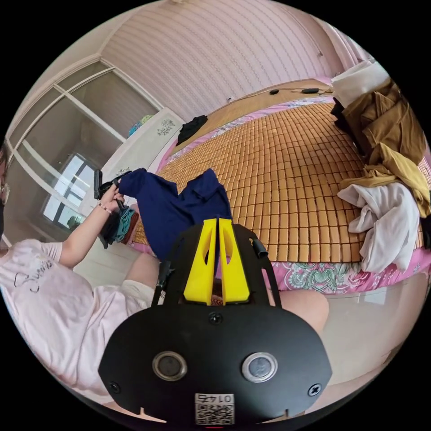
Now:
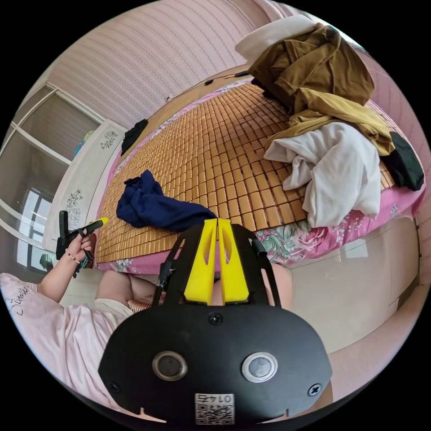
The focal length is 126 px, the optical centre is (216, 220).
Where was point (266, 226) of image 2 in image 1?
[328, 260]
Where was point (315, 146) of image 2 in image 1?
[381, 200]
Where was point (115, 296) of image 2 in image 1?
[148, 281]
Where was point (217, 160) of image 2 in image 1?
[292, 183]
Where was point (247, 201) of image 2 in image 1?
[317, 233]
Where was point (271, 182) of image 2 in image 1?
[340, 221]
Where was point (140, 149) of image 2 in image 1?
[200, 145]
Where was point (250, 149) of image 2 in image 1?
[324, 181]
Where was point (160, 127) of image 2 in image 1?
[223, 128]
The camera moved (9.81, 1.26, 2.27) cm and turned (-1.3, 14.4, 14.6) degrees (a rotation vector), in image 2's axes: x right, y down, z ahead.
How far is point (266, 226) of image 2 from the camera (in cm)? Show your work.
Match in image 1: (328, 260)
Lens distortion: too large to triangulate
Depth by eye: about 22.9 cm
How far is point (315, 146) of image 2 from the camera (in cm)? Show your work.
Match in image 1: (381, 200)
Lens distortion: too large to triangulate
Depth by eye: about 16.2 cm
